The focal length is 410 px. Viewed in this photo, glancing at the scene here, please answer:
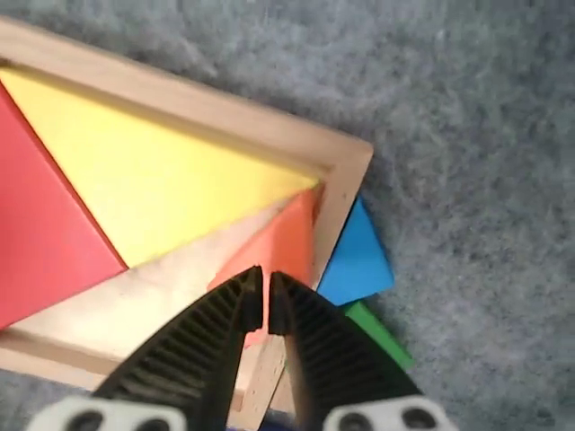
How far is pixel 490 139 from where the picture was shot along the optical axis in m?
0.131

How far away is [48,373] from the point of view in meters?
0.161

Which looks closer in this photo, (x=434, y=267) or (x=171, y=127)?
(x=171, y=127)

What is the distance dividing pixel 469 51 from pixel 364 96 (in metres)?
0.032

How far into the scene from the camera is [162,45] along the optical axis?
122 millimetres

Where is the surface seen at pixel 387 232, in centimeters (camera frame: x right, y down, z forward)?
(3.7, 0.7, 14.5)

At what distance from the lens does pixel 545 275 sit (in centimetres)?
14.9

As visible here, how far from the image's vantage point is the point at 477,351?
16.4 centimetres

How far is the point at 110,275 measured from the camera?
137 mm

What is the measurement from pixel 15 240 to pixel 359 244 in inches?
4.42

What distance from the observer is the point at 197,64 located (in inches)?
4.90

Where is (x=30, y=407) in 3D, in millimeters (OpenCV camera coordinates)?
(-114, 88, 183)

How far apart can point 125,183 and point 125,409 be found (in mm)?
74

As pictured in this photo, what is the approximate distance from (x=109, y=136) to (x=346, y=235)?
8.1 centimetres

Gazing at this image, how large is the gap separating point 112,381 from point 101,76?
3.29 inches

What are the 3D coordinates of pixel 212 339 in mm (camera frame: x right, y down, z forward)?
(-16, 30, 95)

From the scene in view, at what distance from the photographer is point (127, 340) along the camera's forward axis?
6.48 inches

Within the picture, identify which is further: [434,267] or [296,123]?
[434,267]

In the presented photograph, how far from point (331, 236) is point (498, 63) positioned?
0.237 ft

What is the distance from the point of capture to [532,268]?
0.487 feet
